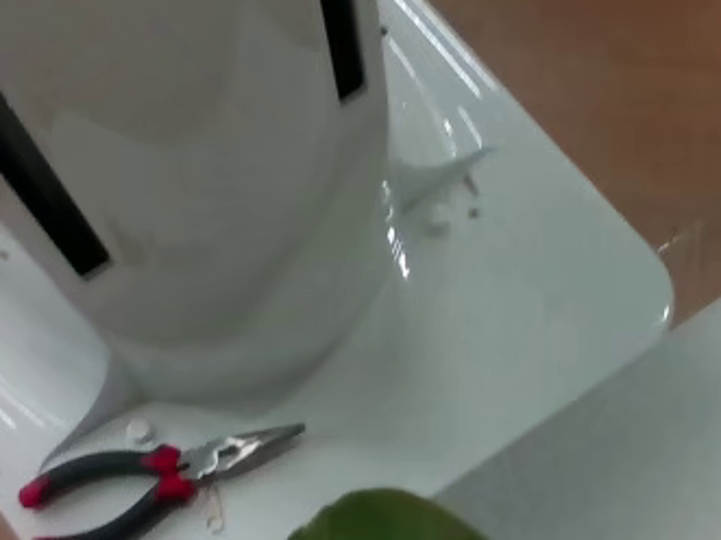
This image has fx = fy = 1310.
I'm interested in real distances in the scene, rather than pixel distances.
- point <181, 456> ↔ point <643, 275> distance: 27.5 centimetres
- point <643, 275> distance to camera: 73.7 centimetres
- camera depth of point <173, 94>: 52.7 centimetres
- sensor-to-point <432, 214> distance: 74.7 centimetres
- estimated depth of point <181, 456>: 71.7 centimetres
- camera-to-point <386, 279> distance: 74.4 centimetres
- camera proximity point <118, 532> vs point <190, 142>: point <190, 142>
